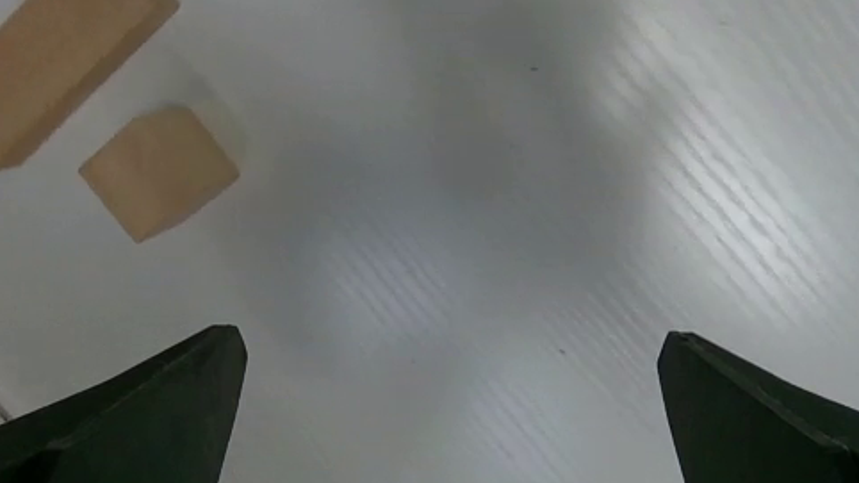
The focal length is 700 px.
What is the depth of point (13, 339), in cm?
27.3
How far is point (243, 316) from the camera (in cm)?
25.6
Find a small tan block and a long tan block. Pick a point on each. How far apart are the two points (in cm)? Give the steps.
Small tan block: pixel (163, 166), depth ≈ 21.4 cm
Long tan block: pixel (102, 2), depth ≈ 21.7 cm
Gap across the image ≈ 5.6 cm
Depth gap = 21.7 - 21.4 = 0.3 cm
Distance = sqrt(gap across the image^2 + depth gap^2) = sqrt(5.6^2 + 0.3^2) = 5.6 cm
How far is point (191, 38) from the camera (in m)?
0.23
